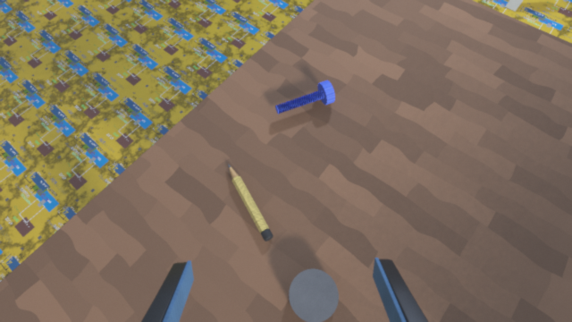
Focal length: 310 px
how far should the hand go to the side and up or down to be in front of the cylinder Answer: 2.9 cm to the right and 13.7 cm down, roughly.
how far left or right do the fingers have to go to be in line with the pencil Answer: 3.4 cm to the left.
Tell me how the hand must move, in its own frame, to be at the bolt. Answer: Travel 5.1 cm to the right, 1.6 cm up and 29.4 cm forward.
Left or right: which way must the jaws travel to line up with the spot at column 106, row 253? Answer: It's left for the spot at column 106, row 253.
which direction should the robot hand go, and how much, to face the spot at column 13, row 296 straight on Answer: 27.1 cm to the left and 15.8 cm down to line up with the spot at column 13, row 296.
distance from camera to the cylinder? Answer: Close to 28.8 cm.
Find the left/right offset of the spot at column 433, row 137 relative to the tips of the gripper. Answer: For the spot at column 433, row 137: 18.5 cm to the right.
